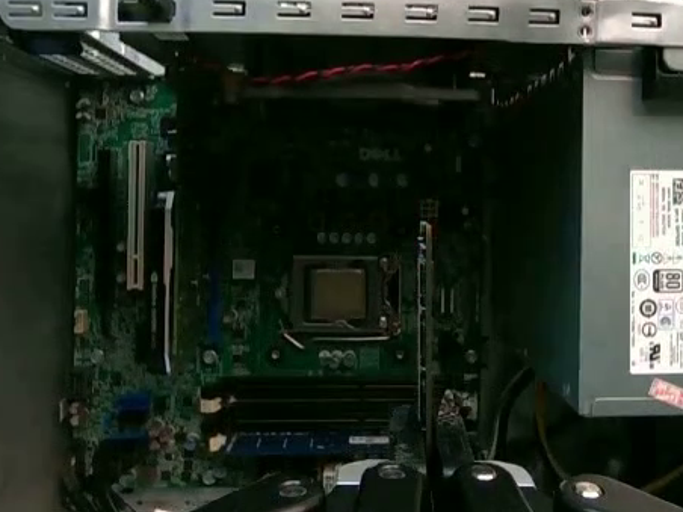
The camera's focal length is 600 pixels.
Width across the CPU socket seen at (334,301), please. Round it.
Around 5 centimeters across.

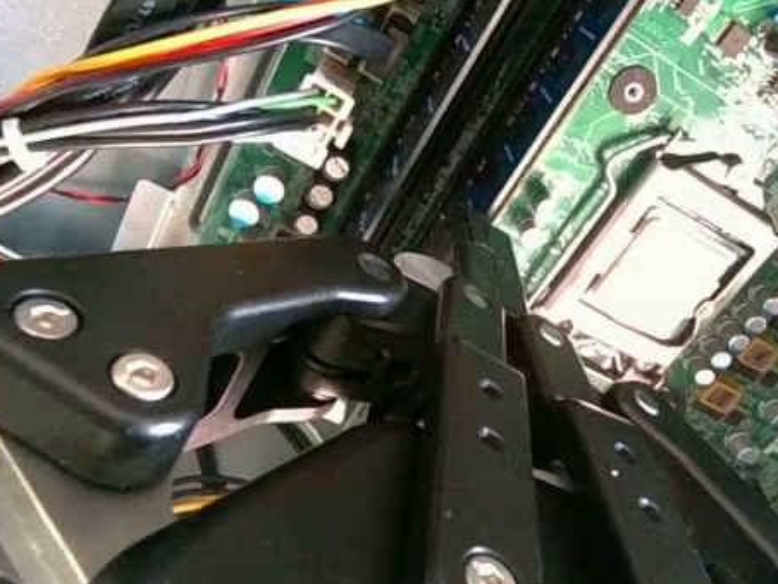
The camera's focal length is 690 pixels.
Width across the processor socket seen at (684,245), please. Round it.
Around 5 centimeters across.

